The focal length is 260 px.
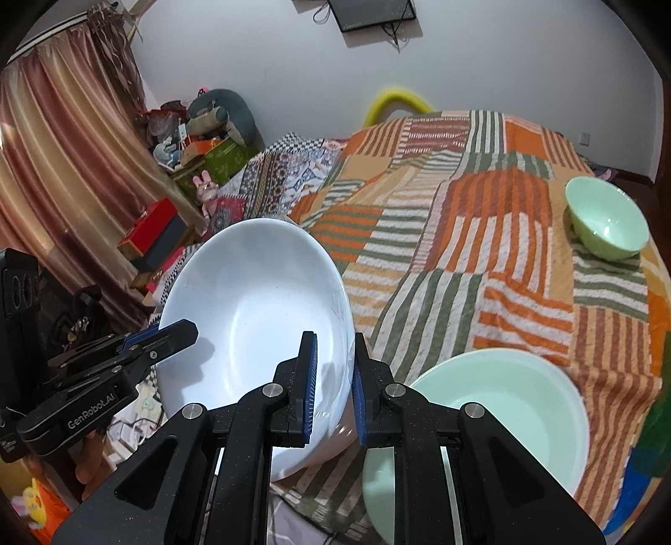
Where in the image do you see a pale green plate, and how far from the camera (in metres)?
(508, 403), 0.161 metres

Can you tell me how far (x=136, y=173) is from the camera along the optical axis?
1.220 m

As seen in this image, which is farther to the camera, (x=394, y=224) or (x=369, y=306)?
(x=394, y=224)

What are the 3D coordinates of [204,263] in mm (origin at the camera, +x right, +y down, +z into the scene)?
(-85, -11, 164)

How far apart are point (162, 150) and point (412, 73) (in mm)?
1656

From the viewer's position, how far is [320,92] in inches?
48.55

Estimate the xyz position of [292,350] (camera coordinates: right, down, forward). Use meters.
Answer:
(-0.021, 0.043, 0.151)

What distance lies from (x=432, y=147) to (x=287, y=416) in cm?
69.0

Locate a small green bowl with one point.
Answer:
(606, 218)

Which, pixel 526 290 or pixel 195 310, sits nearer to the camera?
pixel 195 310

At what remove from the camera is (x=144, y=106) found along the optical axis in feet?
4.169

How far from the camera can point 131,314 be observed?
1283mm

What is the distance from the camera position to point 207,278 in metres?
0.169

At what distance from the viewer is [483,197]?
317 mm

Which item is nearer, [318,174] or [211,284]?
[211,284]

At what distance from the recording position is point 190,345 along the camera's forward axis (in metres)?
0.154

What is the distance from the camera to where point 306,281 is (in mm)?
150

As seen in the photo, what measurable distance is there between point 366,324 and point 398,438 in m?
0.218

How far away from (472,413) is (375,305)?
0.232 m
